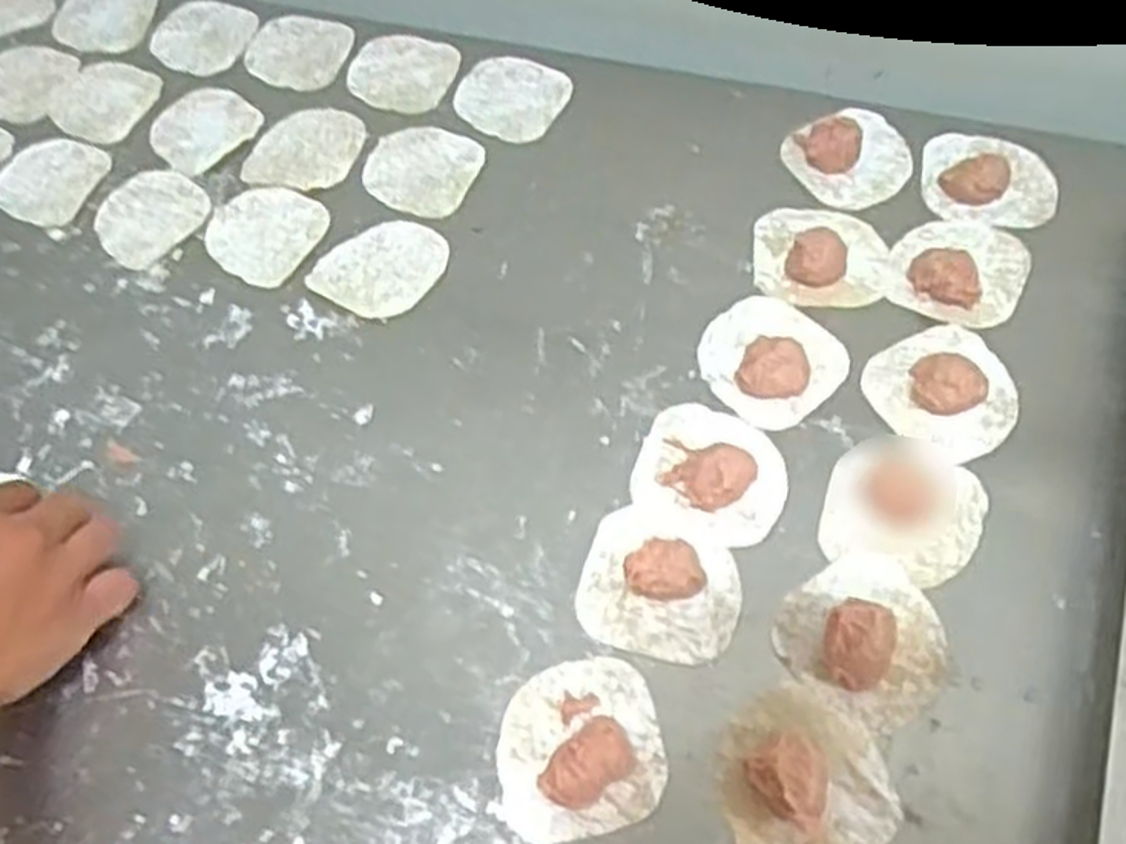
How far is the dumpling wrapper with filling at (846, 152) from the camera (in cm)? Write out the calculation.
Edge pixels: (801, 184), (901, 135)
Physical size ≈ 7.0 cm
Apparent size = √((901 − 801)² + (184 − 135)²) = 111 px
Focal length ≈ 1090 px
Distance = focal length × physical size / apparent size = 1090 × 7.0 / 111 = 68.7 cm
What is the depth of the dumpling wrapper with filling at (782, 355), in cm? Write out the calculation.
Edge pixels: (714, 317), (820, 405)
Physical size ≈ 7.6 cm
Apparent size = √((820 − 714)² + (405 − 317)²) = 138 px
Distance = focal length × physical size / apparent size = 1090 × 7.6 / 138 = 60.0 cm
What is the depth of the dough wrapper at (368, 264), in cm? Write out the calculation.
Edge pixels: (310, 271), (446, 270)
Physical size ≈ 8.3 cm
Apparent size = √((446 − 310)² + (271 − 270)²) = 136 px
Distance = focal length × physical size / apparent size = 1090 × 8.3 / 136 = 66.5 cm
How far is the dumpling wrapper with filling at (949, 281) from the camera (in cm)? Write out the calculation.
Edge pixels: (885, 274), (1029, 274)
Physical size ≈ 8.3 cm
Apparent size = 1029 − 885 = 144 px
Distance = focal length × physical size / apparent size = 1090 × 8.3 / 144 = 62.8 cm
